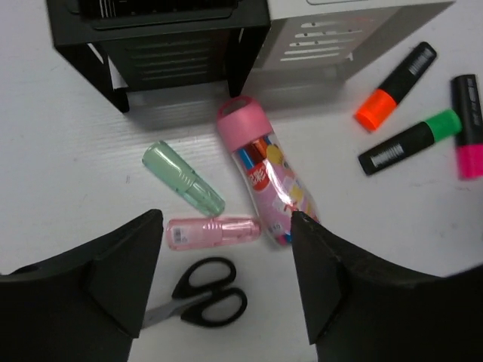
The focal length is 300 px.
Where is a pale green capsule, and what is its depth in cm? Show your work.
Location: (183, 179)
Edge pixels: (148, 148), (220, 213)
Apparent size = √((220 - 148)² + (213 - 148)²) = 97 px
Actual size ≈ 8.5 cm
Distance from the camera = focal length · actual size / apparent size = 300 · 8.5 / 97 = 26.3 cm
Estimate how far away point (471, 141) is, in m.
0.293
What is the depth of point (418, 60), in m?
0.288
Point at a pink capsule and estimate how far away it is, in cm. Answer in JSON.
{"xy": [213, 231], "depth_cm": 26.9}
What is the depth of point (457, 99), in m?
0.300
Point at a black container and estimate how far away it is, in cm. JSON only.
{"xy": [162, 38], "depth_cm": 15.4}
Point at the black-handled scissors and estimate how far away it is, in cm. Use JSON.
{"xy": [204, 295], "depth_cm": 27.0}
